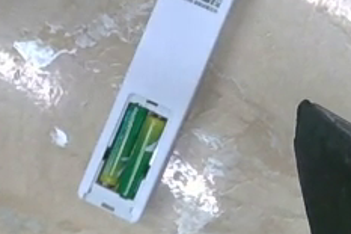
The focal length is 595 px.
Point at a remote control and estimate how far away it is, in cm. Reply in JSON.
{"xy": [183, 29], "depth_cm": 29.2}
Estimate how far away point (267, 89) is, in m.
0.305
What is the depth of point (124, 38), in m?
0.318
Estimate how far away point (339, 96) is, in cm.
29.9
